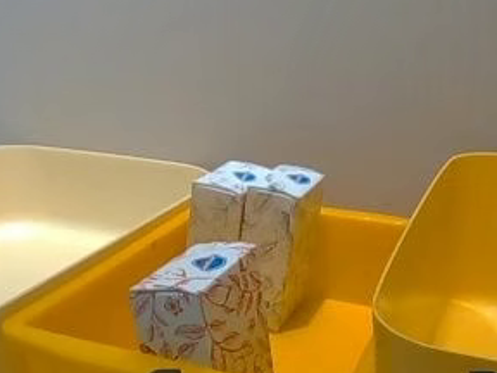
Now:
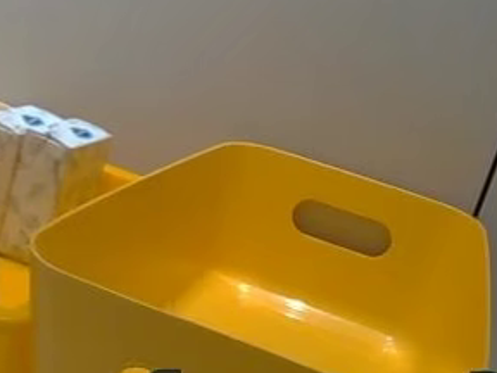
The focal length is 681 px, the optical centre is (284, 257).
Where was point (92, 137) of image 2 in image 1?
[310, 181]
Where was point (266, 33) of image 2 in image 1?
[473, 28]
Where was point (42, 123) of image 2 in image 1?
[256, 177]
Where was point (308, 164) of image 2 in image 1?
out of view
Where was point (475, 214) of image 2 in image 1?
out of view
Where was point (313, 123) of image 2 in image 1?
out of view
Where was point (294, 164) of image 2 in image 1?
out of view
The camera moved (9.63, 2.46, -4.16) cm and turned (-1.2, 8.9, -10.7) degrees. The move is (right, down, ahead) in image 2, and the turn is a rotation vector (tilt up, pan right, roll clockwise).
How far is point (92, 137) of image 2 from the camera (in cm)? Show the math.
Match in image 1: (310, 181)
Lens distortion: small
With the camera's turn undone = (310, 181) rotated by (1.2, -8.9, 10.7) degrees = (220, 162)
Shift in x = 220 - 92 = 128 px
Pixels from centre = 220 - 284 = -64 px
Depth = (focal length × move right - pixels from centre × move ahead) / shift = (681 × 9.63 - (-64) × (-4.16)) / 128 = (6558.03 - 266.24) / 128 = 6291.79 / 128 = 49.2 cm
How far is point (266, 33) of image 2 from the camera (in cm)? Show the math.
Match in image 1: (473, 28)
Lens distortion: small
With the camera's turn undone = (473, 28) rotated by (1.2, -8.9, 10.7) degrees = (403, 49)
Shift in x = 403 - 266 = 137 px
Pixels from centre = 403 - 284 = 119 px
Depth = (focal length × move right - pixels from centre × move ahead) / shift = (681 × 9.63 - 119 × (-4.16)) / 137 = (6558.03 - (-495.04)) / 137 = 7053.07 / 137 = 51.5 cm
